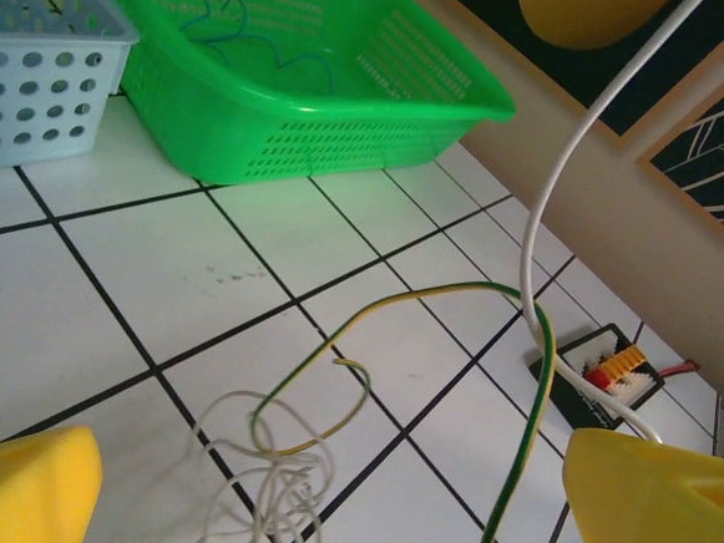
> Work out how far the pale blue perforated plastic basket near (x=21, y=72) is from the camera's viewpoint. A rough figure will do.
I'd estimate 0.22 metres.
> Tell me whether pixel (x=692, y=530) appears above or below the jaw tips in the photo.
Pixel (x=692, y=530) appears below the jaw tips in the photo.
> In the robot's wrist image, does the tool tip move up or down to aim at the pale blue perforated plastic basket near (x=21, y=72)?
Up, as the camera sees it.
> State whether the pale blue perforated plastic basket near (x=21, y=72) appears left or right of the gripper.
Looks like left.
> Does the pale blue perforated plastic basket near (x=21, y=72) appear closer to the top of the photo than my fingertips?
Yes.
